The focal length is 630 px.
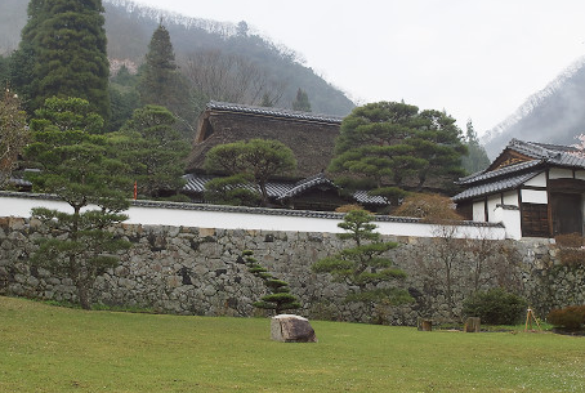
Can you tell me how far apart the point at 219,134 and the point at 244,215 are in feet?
27.7

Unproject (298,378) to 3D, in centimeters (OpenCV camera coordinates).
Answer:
(5, 174, 613)

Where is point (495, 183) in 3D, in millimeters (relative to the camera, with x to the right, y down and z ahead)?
(6369, -419, 20583)

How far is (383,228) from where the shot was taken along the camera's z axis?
16547 mm

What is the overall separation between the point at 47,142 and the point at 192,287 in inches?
283

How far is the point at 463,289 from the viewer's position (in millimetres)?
16953

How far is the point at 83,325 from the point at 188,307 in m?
5.55

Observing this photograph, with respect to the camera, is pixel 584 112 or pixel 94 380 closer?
pixel 94 380

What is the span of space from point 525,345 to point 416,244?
6.54 meters

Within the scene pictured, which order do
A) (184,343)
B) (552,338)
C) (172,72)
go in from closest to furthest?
(184,343), (552,338), (172,72)

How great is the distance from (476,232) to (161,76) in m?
20.7

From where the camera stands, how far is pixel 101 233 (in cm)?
1158

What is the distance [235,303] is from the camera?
14.9 meters

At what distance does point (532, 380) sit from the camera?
6.64 m

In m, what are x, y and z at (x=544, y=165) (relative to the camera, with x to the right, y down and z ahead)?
(7.38, -0.92, 19.31)

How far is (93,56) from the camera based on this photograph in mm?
24733

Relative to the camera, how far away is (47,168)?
17045mm

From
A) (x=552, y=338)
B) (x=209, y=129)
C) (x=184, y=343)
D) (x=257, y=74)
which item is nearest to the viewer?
(x=184, y=343)

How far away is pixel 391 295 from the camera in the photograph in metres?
13.8

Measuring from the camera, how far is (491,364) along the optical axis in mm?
7834

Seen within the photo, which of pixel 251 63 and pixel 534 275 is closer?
pixel 534 275

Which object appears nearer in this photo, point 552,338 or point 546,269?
point 552,338

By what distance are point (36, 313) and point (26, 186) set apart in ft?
36.4
